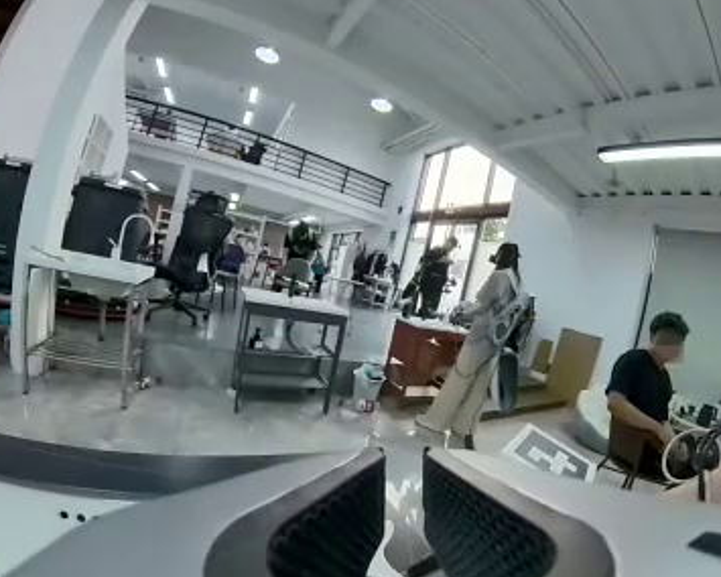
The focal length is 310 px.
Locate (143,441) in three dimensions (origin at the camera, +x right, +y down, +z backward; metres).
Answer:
(-1.125, 0.763, -1.329)

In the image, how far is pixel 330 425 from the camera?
2009 mm

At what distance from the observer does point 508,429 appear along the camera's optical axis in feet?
7.809

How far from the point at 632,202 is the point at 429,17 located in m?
3.276

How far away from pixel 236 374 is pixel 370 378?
1006 mm

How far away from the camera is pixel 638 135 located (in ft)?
6.109

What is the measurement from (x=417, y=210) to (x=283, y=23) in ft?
13.254

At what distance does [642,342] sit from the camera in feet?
9.069

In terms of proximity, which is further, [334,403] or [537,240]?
[537,240]

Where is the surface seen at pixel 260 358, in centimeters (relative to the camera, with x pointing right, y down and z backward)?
(-74.5, 51.6, -223.5)

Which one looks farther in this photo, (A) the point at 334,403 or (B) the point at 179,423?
(A) the point at 334,403

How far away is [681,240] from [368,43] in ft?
13.058

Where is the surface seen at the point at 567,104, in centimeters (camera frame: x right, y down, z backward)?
(166.1, -155.0, -197.8)

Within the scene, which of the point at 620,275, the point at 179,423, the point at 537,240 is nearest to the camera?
the point at 179,423

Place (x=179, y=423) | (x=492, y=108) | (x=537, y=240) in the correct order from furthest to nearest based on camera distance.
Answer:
(x=537, y=240) > (x=492, y=108) > (x=179, y=423)

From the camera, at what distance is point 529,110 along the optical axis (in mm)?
2279

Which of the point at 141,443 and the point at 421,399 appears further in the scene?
the point at 421,399

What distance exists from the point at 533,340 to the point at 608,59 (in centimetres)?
355.5

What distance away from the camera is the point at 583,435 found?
7.131 feet

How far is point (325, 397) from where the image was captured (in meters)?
2.180

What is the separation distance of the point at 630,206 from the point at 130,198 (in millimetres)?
5081

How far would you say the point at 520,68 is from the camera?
1.820 m

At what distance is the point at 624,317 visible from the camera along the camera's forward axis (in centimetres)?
291.0
